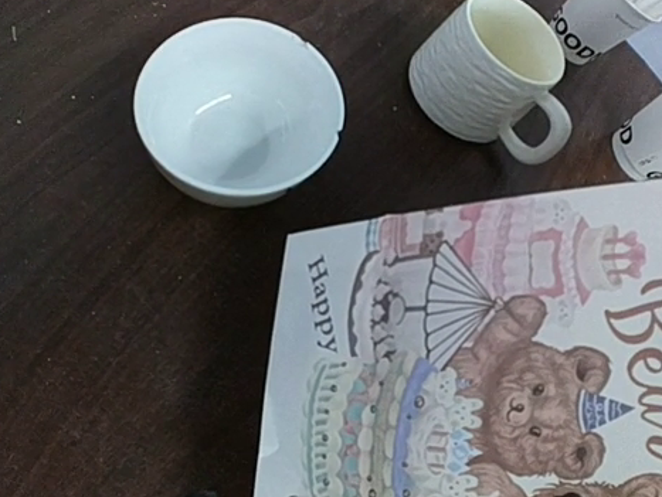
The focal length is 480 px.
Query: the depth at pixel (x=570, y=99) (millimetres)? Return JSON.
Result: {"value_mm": 432}
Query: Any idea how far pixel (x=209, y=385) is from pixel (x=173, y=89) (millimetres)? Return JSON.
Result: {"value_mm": 172}
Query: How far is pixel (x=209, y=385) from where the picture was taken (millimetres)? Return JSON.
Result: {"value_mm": 261}
